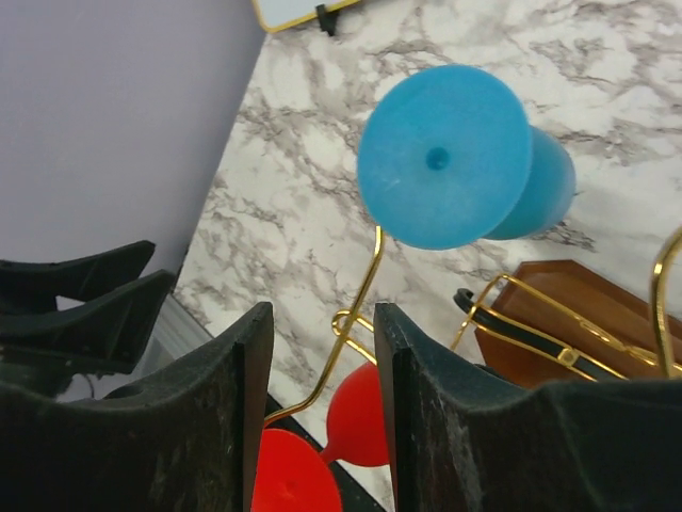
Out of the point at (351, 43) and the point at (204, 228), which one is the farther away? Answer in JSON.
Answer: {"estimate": "point at (204, 228)"}
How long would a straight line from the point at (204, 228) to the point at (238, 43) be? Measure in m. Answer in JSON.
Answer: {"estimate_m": 0.306}
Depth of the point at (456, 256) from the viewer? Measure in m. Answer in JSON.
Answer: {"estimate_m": 0.464}
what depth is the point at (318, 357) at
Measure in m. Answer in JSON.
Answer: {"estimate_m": 0.568}
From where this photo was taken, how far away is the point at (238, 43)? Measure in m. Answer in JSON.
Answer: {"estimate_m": 0.666}
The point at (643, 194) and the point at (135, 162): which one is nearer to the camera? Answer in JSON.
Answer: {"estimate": "point at (643, 194)"}
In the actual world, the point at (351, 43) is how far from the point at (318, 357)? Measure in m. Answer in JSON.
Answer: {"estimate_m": 0.424}
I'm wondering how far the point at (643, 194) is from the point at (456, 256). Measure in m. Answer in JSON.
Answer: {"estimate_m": 0.179}
